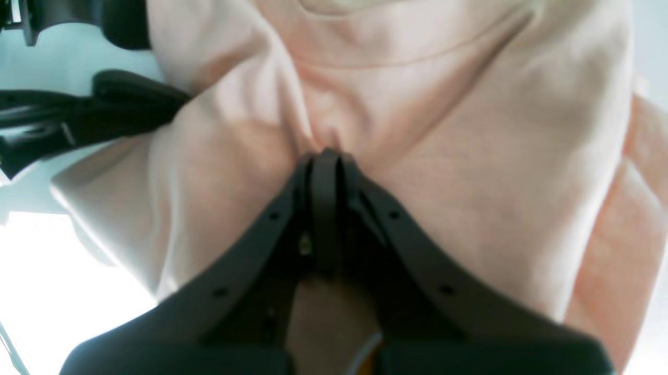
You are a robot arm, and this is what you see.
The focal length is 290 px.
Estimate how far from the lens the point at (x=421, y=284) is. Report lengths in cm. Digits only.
6
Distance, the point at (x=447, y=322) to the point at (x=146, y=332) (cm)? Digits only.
5
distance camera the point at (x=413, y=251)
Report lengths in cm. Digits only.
7
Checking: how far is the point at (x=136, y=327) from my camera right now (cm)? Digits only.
5
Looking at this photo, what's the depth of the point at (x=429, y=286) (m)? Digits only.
0.06
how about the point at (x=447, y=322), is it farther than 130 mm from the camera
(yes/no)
No
